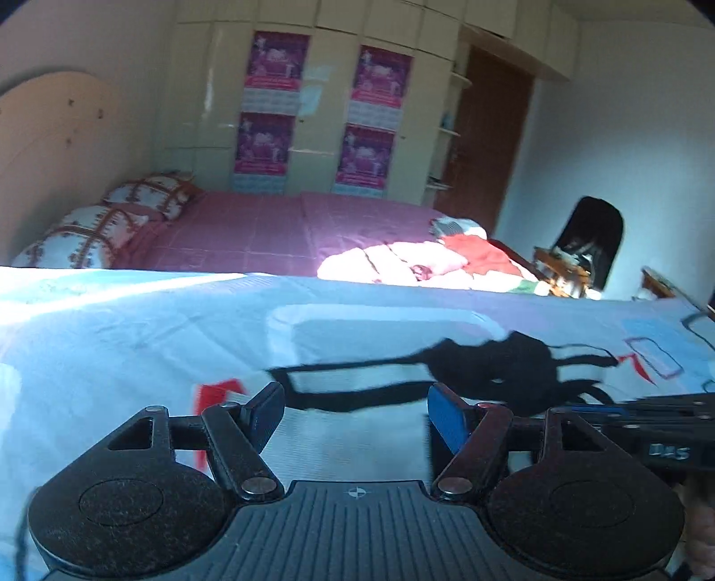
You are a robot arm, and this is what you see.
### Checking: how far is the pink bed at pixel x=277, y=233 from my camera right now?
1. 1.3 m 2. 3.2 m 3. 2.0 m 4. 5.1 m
1. 1.3 m

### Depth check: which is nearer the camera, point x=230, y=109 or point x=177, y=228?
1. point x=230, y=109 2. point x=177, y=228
2. point x=177, y=228

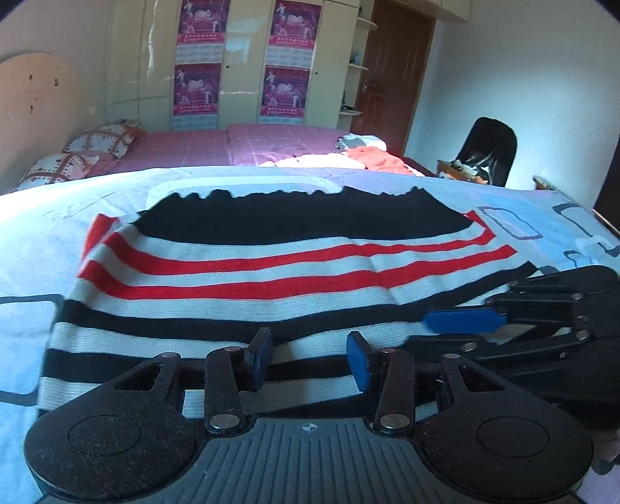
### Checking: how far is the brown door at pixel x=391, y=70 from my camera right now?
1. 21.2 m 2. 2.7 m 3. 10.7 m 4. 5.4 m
2. 2.7 m

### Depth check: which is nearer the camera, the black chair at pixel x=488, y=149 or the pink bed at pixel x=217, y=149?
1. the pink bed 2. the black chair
1. the pink bed

